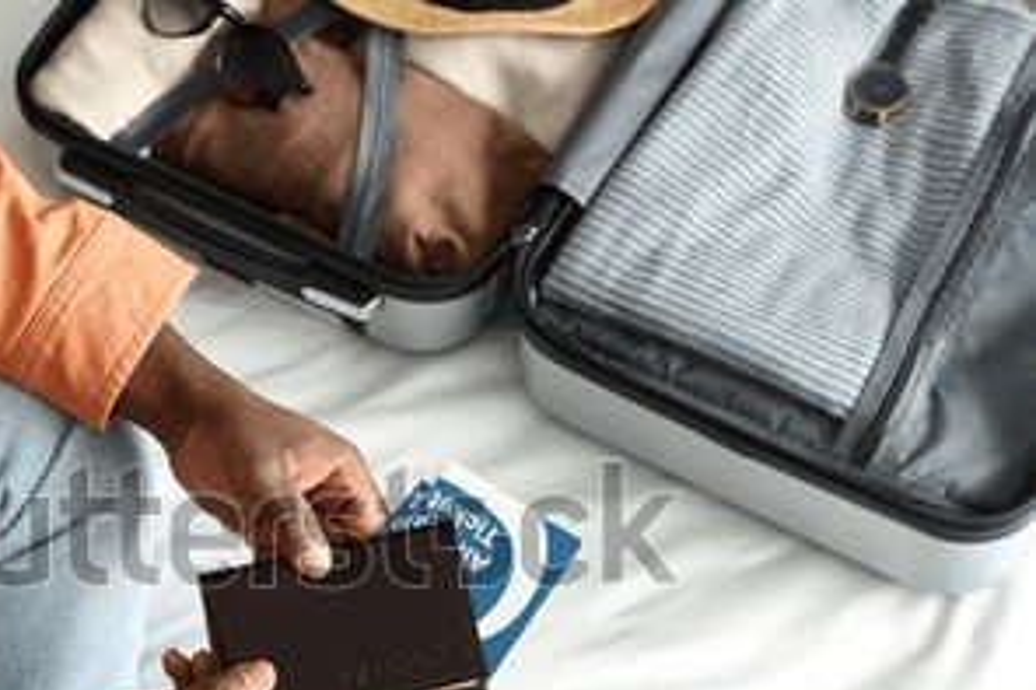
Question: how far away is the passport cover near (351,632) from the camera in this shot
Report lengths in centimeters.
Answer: About 149.1 cm.

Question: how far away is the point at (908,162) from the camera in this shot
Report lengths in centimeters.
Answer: About 167.4 cm.

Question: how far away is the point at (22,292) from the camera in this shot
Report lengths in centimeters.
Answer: About 155.4 cm.

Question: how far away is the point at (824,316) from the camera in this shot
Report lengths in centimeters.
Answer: About 162.4 cm.

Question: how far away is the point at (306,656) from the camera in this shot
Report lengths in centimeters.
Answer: About 148.7 cm.

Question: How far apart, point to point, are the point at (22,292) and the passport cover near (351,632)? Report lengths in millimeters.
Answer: About 247 mm.

